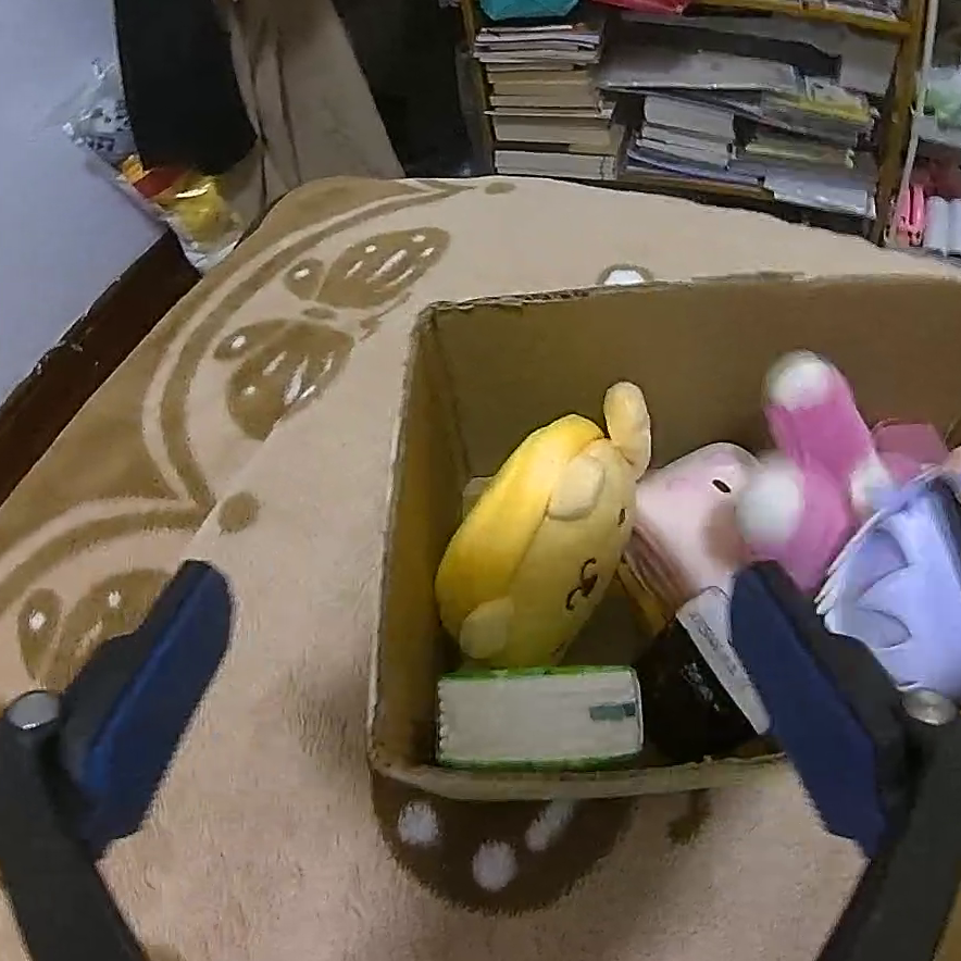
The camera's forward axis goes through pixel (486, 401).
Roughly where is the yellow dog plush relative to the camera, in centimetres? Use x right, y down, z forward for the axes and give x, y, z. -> [1.5, 5.4, 19.7]
